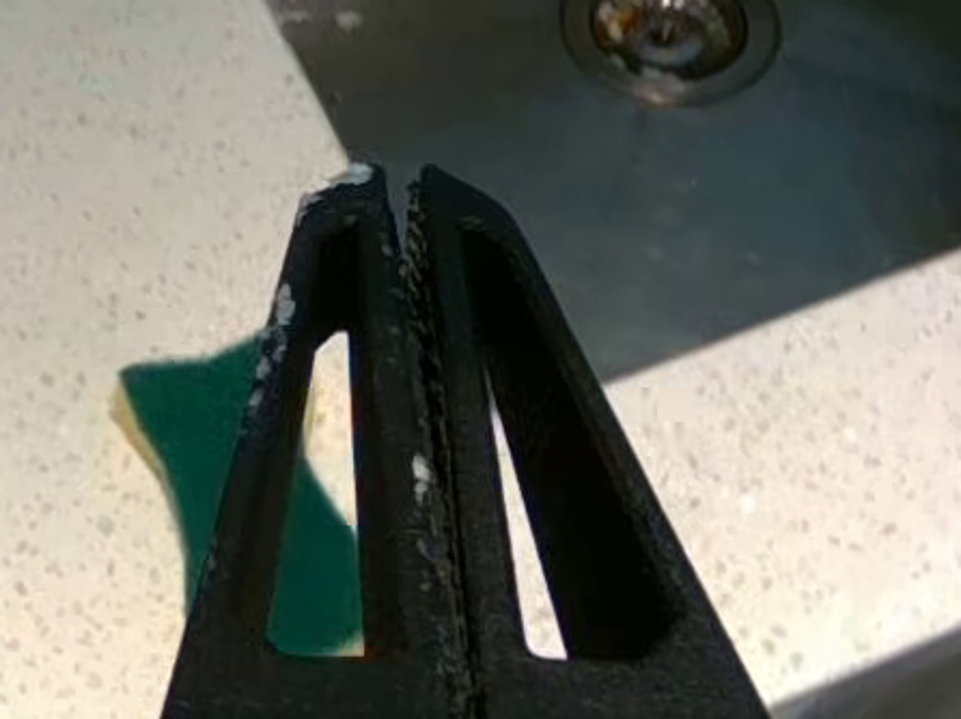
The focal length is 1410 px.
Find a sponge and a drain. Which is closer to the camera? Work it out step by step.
Sponge: pixel (177, 399), depth ≈ 38.7 cm
Drain: pixel (666, 1), depth ≈ 78.3 cm
Depths: 38.7 < 78.3
Closer to the camera: sponge
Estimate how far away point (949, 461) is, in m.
0.383
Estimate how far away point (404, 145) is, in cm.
74.2
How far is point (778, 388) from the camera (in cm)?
39.7
